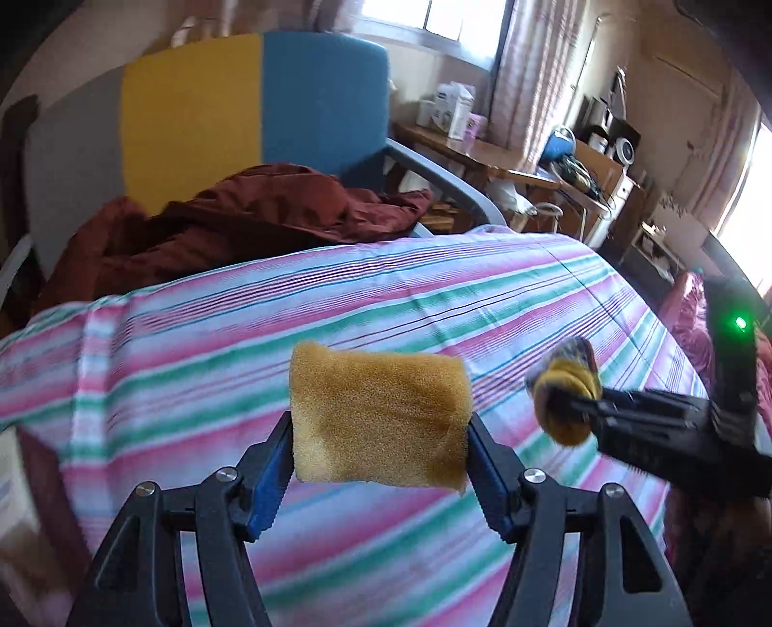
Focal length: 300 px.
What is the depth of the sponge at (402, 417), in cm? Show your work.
Actual span ≈ 6.4 cm
Opposite edges: (291, 410), (468, 422)
Apparent span = √((468 - 291)² + (422 - 410)²) = 177 px
Distance from the camera = focal length × actual span / apparent span = 300 × 6.4 / 177 = 10.8 cm
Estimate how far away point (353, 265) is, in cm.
32.2
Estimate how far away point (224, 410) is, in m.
0.191
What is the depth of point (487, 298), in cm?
32.9
